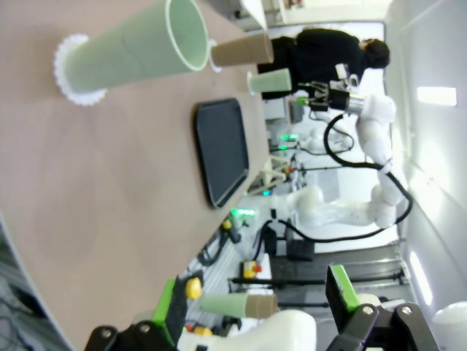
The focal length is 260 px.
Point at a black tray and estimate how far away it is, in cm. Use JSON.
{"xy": [220, 131], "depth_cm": 68.5}
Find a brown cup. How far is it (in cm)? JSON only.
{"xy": [252, 49], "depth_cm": 64.8}
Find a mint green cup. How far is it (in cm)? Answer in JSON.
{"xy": [163, 42], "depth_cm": 20.0}
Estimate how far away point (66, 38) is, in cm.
26.6
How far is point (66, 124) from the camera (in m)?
0.278
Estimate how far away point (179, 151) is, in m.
0.521
